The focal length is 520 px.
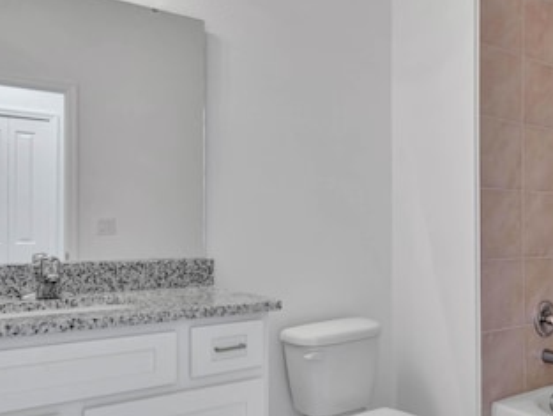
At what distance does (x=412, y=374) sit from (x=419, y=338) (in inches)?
6.8

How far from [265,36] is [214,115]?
41 centimetres

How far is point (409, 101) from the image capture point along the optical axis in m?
2.40

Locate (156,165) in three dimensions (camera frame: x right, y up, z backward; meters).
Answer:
(-0.42, 0.14, -1.99)

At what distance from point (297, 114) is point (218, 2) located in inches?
20.1

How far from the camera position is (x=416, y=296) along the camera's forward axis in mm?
2285

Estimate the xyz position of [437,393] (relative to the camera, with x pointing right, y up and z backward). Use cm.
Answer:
(70, -80, -213)

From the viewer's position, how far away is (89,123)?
1.92 metres

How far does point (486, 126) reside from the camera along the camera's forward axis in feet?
6.78

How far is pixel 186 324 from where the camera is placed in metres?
1.44

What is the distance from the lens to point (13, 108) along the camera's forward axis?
1.82 m

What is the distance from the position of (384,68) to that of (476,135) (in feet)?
2.11

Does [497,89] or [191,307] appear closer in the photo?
[191,307]

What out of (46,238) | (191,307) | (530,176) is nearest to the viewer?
(191,307)

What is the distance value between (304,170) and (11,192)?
1064mm

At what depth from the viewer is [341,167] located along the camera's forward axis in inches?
92.2

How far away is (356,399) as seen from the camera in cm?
204

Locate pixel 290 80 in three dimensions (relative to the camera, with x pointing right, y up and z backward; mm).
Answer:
(74, 521, -2251)

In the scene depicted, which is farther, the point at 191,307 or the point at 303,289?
the point at 303,289

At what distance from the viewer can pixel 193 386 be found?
1433 millimetres

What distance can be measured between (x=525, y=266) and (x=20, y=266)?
6.29 feet

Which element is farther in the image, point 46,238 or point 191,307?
point 46,238

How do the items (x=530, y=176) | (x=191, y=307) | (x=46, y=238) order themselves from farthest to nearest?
(x=530, y=176)
(x=46, y=238)
(x=191, y=307)
